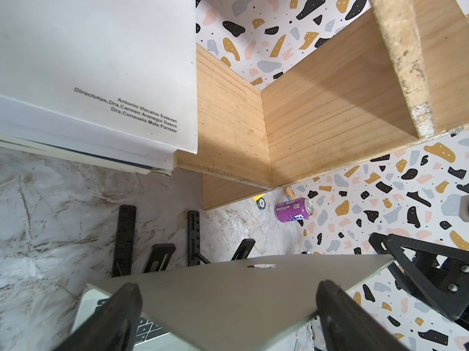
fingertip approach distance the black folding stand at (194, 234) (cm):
29.4
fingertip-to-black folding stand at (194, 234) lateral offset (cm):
8.2 left
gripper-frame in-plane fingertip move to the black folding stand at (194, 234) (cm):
8.2 left, 22.6 down
